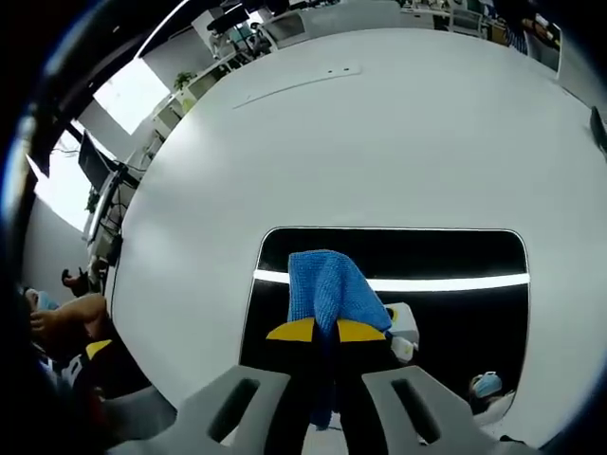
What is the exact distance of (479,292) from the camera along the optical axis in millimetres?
99

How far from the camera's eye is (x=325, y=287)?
4.27 inches

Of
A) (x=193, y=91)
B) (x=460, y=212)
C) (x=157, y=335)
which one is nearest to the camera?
(x=460, y=212)

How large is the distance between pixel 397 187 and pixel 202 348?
9.67 inches

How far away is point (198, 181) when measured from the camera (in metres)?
0.272

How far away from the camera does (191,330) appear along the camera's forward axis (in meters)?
0.169

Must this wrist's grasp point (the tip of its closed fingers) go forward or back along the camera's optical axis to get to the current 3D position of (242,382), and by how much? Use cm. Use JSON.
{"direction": "back", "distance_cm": 7.7}

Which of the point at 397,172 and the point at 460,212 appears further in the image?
the point at 397,172

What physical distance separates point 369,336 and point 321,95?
32.5 centimetres

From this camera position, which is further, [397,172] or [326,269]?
[397,172]

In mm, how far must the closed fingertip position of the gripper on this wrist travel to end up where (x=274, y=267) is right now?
61

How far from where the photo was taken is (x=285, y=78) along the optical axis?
35.4cm

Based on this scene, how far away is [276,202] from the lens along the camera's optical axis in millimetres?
196

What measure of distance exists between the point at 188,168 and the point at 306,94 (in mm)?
256

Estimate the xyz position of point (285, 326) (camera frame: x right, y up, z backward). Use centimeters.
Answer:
(-1.4, -4.9, -9.3)

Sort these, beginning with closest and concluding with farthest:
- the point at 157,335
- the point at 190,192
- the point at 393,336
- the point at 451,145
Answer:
the point at 393,336 → the point at 451,145 → the point at 157,335 → the point at 190,192

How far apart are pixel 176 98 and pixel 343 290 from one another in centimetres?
433.4

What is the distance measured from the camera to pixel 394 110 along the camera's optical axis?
0.664ft

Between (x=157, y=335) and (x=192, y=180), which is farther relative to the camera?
(x=192, y=180)

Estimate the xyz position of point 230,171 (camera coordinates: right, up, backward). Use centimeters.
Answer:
(-11.3, 8.2, -24.9)

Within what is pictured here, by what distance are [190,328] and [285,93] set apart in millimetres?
402

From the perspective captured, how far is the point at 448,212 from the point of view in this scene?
13.5 centimetres

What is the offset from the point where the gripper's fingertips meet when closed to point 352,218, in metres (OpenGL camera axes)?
(0.020, 0.066, -0.034)

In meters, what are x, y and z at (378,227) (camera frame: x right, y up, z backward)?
(0.050, 0.002, -0.148)

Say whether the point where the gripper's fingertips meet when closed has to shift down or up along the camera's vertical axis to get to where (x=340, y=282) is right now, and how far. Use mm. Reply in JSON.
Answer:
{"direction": "up", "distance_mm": 26}

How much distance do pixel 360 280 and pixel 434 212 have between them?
0.086 meters

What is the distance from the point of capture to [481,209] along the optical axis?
124 mm
